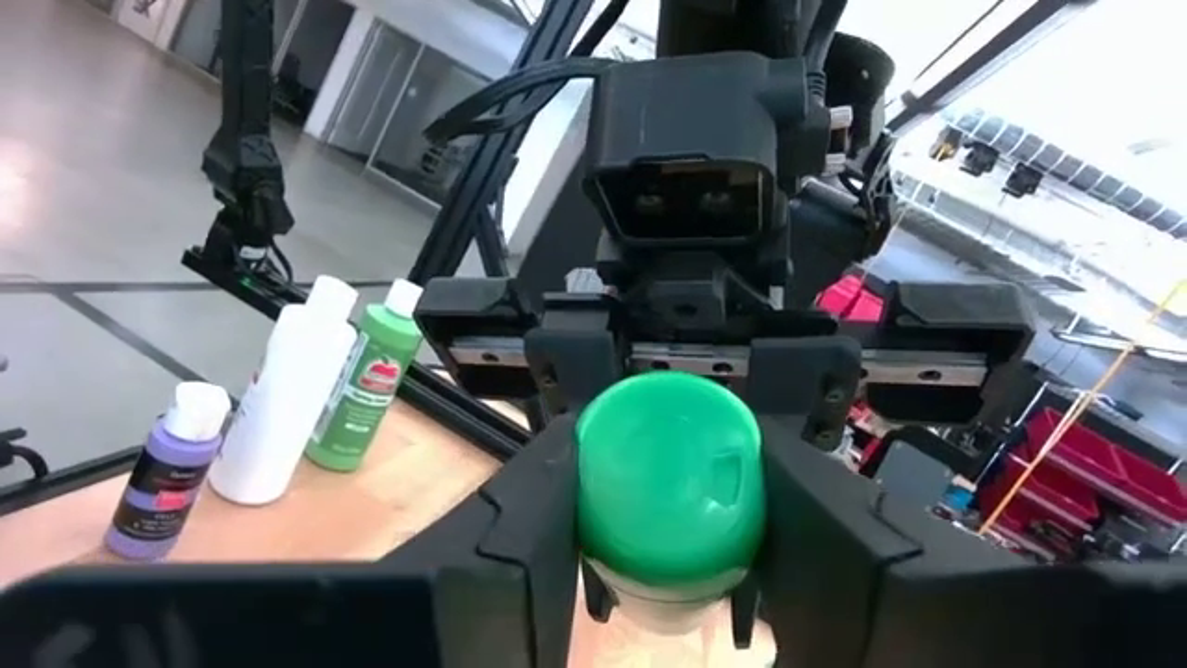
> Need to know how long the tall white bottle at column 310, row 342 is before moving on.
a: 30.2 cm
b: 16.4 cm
b
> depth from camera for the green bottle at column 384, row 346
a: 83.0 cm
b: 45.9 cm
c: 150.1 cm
b
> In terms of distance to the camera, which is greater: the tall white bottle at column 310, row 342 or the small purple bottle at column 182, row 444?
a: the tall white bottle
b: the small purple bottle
a
